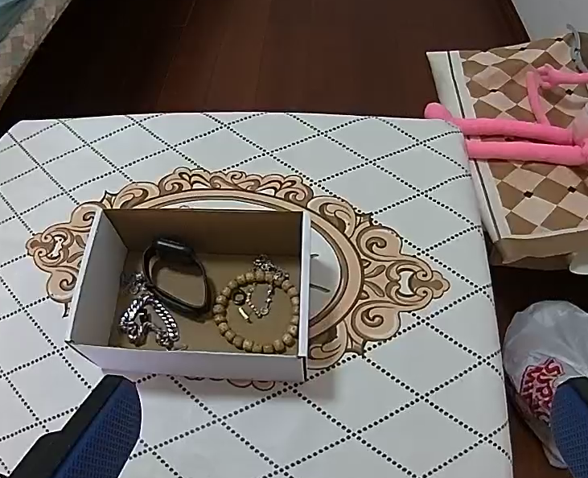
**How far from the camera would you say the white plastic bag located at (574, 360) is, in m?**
Looks like 0.658 metres.

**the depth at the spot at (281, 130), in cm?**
It's 52.3 centimetres away.

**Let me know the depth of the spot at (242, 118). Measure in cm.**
Roughly 53.4 centimetres.

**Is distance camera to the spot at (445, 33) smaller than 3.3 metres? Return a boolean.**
true

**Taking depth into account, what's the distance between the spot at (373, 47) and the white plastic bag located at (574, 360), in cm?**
roughly 96.9 centimetres

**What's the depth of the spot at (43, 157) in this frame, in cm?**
Around 52.0 centimetres.

